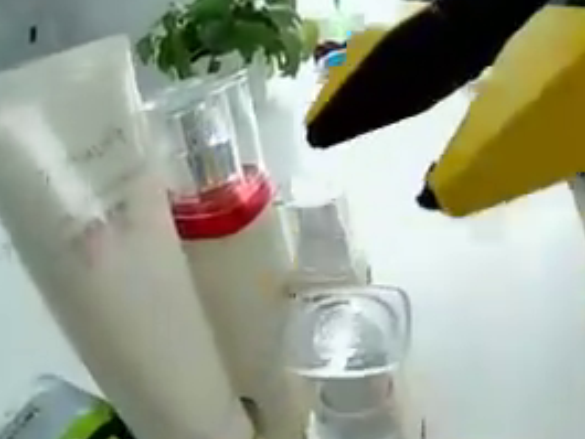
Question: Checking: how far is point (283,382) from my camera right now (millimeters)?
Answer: 183

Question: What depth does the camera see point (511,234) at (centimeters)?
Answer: 33.6

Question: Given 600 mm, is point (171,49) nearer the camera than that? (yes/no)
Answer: no

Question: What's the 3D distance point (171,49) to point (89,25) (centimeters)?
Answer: 218.5

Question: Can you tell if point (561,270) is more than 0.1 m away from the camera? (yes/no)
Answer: yes

